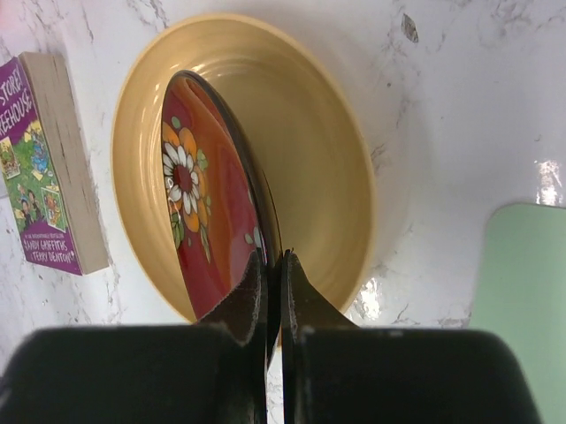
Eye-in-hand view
Give me the depth of the point at (84, 69).

about 11.3 inches

Can you tell how far the purple paperback book @ (49, 170) is from the camera?

about 11.9 inches

Give me the range from the camera to the dark red flower-patterned round plate @ (199, 239).

about 8.1 inches

Which is further off, the point at (143, 111) or the point at (409, 292)?

the point at (143, 111)

Tell me the distance from the viewpoint to the large pale-yellow round plate @ (327, 150).

about 7.0 inches

Which one is more distant from the lens: the point at (60, 247) or the point at (530, 257)?

the point at (60, 247)

Depth reading at the point at (349, 287)?

about 6.9 inches

